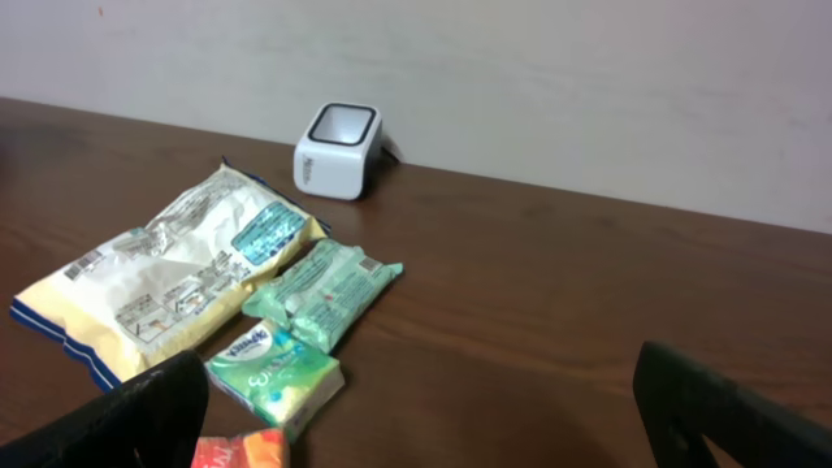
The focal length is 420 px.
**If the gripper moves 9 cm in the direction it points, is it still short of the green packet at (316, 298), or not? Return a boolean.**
true

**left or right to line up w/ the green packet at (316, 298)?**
left

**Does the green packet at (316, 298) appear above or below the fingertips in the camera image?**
above

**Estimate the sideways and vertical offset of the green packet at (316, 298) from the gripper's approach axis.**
left 7.3 cm, then down 10.6 cm

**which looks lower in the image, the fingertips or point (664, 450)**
point (664, 450)

